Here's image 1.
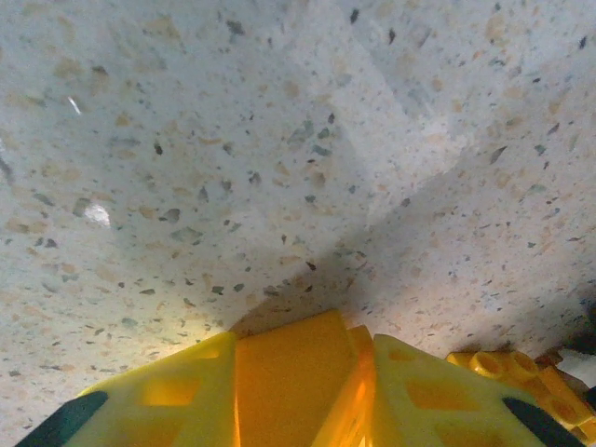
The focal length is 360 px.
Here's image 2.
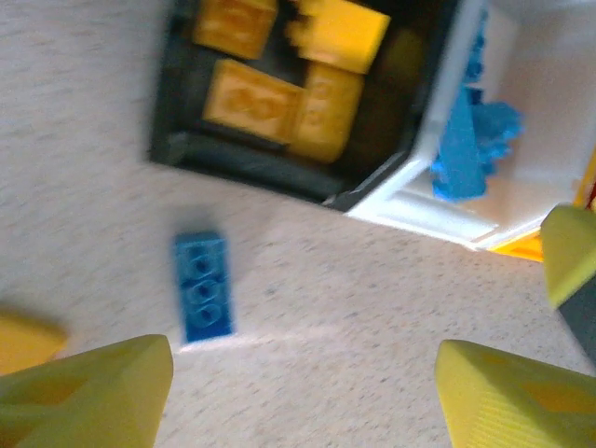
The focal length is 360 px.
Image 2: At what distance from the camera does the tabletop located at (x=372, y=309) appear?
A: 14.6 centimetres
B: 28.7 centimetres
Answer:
B
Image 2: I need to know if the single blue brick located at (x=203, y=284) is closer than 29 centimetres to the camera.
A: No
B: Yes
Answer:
B
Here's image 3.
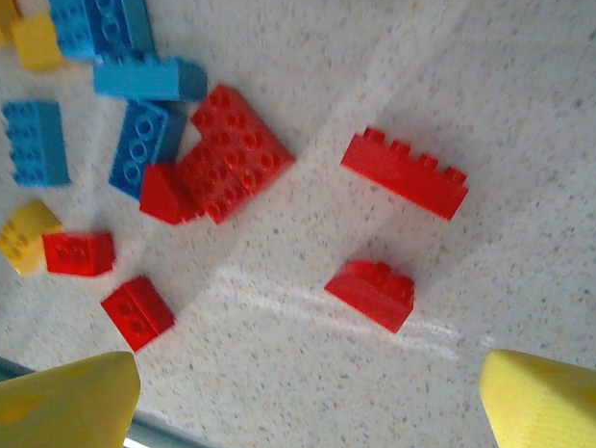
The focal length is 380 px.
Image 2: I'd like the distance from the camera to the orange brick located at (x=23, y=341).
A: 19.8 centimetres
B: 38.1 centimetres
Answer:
A
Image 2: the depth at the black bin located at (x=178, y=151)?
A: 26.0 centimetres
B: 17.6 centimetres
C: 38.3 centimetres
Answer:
B
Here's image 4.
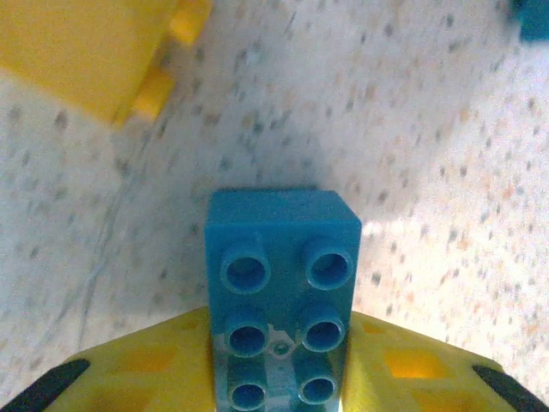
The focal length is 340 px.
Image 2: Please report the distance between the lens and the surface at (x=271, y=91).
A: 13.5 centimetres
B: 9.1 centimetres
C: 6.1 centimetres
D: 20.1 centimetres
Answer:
D
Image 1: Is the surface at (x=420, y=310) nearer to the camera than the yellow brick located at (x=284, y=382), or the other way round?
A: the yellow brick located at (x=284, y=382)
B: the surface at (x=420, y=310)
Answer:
A
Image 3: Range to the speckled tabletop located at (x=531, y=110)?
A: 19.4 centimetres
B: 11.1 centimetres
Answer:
A
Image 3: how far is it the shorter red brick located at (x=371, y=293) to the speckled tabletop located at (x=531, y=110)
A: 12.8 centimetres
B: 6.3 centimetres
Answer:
A
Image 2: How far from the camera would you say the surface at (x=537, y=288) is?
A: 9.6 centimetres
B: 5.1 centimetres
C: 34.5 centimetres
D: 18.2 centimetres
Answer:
C
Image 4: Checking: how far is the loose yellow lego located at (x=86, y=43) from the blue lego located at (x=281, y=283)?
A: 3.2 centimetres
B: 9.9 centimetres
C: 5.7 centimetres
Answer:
C
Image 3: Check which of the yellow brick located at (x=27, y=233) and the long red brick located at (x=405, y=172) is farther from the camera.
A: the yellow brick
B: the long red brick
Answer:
A
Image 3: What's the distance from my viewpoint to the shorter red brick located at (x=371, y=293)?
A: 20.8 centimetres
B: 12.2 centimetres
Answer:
A
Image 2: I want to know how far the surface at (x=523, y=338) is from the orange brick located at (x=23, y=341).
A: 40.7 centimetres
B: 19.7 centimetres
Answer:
A
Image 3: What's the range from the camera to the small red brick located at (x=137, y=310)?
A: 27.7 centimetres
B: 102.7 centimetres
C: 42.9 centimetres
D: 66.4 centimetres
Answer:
A
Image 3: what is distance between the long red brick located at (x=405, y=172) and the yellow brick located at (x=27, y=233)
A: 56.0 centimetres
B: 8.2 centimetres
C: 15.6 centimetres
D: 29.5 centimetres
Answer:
D
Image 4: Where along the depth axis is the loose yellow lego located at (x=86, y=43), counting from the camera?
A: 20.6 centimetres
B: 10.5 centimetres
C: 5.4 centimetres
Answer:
C
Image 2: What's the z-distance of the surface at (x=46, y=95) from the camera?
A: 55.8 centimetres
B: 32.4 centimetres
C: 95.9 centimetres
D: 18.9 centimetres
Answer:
D
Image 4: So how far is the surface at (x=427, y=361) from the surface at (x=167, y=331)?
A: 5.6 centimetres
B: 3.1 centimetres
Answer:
A
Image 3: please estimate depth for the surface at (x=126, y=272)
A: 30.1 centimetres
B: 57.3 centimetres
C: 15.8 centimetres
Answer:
A
